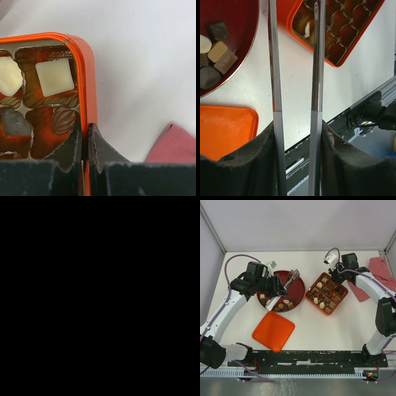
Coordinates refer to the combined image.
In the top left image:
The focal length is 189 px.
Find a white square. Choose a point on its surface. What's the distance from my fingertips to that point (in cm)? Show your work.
Where the fingertips would meet: pixel (85, 126), depth ≈ 15.0 cm
White square: pixel (54, 77), depth ≈ 15.3 cm
Ahead = object depth - fingertip depth = 15.3 - 15.0 = 0.3 cm
Right of the fingertips ≈ -2.5 cm
Down from the fingertips ≈ -4.0 cm
Straight-line distance = √(ahead² + right² + down²) = √(0.3² + (-2.5)² + (-4.0)²) = 4.7 cm
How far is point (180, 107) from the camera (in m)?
0.276
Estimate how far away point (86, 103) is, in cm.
12.3
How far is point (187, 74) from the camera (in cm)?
27.0
